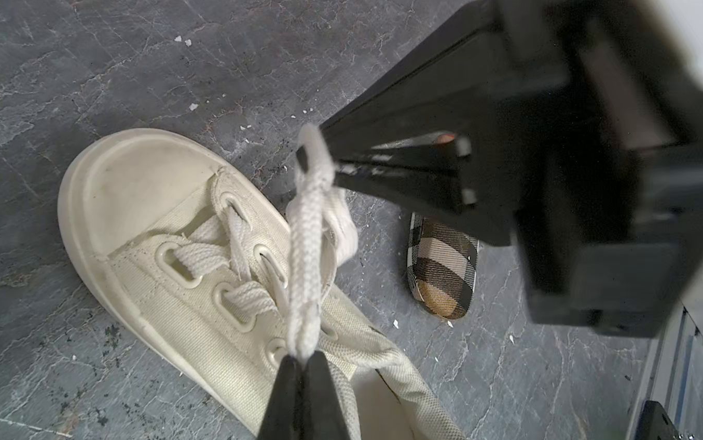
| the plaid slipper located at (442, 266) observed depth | 0.281 m |
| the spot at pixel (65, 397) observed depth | 0.158 m |
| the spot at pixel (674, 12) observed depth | 0.073 m |
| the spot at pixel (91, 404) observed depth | 0.163 m |
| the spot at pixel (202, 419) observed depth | 0.191 m |
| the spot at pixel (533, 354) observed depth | 0.372 m |
